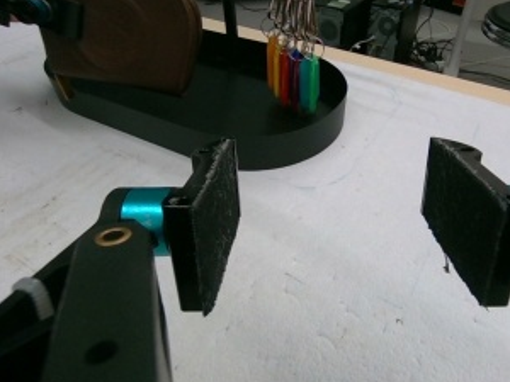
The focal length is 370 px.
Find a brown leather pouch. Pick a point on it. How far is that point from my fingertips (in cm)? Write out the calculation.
Where the fingertips would meet: at (331, 207), depth ≈ 11.2 cm
Brown leather pouch: at (136, 46), depth ≈ 26.6 cm
Forward = object depth - fingertip depth = 26.6 - 11.2 = 15.4 cm
Right of the fingertips ≈ -12.8 cm
Down from the fingertips ≈ -10.8 cm
Distance = sqrt(forward^2 + right^2 + down^2) = sqrt(15.4^2 + (-12.8)^2 + (-10.8)^2) = 22.8 cm
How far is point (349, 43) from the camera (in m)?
1.59
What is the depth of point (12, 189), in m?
0.26
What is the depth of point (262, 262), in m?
0.21
